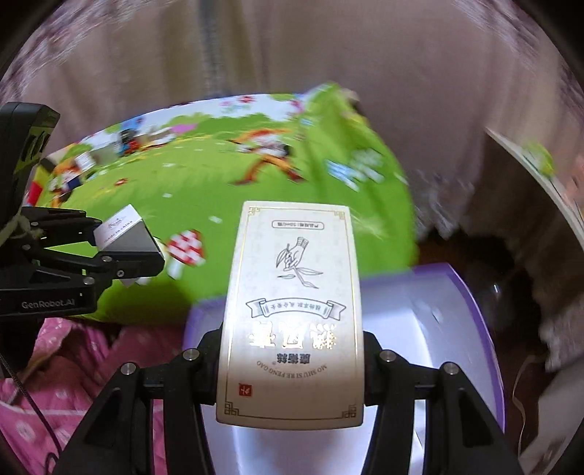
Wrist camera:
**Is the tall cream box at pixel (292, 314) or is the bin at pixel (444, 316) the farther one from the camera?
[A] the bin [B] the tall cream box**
[A] the bin

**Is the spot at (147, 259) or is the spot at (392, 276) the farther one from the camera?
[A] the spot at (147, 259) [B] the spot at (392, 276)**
[B] the spot at (392, 276)

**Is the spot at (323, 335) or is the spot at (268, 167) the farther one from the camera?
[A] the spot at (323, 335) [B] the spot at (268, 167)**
[B] the spot at (268, 167)

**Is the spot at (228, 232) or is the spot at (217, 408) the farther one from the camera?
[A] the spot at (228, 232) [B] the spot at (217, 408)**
[A] the spot at (228, 232)

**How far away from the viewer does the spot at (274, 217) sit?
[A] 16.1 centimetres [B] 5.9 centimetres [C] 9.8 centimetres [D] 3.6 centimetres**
[C] 9.8 centimetres

